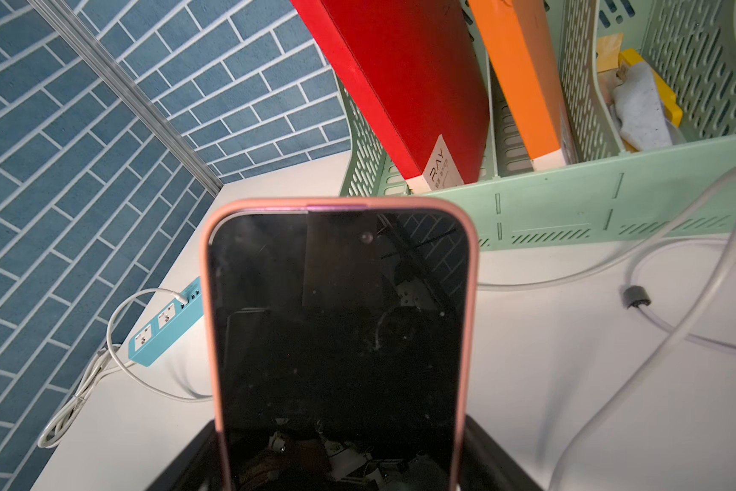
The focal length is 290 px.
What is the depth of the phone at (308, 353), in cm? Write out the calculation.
True size ~ 7.2 cm
Opposite edges: (209, 353), (469, 353)
Apparent size = 469 - 209 = 260 px
Depth = focal length * true size / apparent size = 290 * 7.2 / 260 = 8.0 cm
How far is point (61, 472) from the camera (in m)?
0.431
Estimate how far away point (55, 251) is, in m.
0.520
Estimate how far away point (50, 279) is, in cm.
51.4
